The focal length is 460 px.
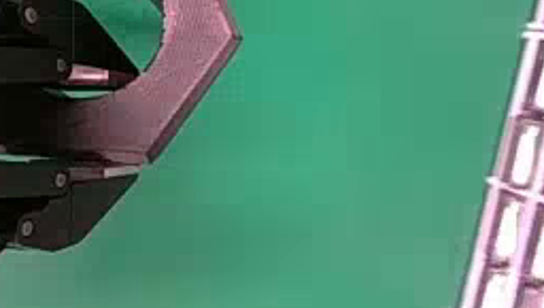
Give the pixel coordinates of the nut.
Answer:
(196,22)

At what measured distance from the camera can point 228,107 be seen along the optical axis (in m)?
0.314

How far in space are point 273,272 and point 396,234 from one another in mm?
131

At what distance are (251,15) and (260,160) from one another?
102mm

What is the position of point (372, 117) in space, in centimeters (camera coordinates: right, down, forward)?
(8.4, -3.0, 37.6)

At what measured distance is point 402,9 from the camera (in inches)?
14.21

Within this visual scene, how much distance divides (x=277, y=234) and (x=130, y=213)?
112 mm

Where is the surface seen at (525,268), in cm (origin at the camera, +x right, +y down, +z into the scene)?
(25.4, 11.5, 44.0)

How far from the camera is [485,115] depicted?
44.6 centimetres

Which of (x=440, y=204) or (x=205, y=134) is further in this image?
(x=440, y=204)

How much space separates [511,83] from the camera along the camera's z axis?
454mm

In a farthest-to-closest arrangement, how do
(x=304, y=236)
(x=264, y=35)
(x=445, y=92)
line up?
(x=445, y=92), (x=304, y=236), (x=264, y=35)

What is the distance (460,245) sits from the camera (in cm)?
48.3

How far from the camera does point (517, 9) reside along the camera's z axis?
16.91 inches

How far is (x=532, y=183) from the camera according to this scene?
0.435 meters

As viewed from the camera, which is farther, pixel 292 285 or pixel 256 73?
pixel 292 285

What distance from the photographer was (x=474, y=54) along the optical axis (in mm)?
417

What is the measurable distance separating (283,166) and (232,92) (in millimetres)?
72
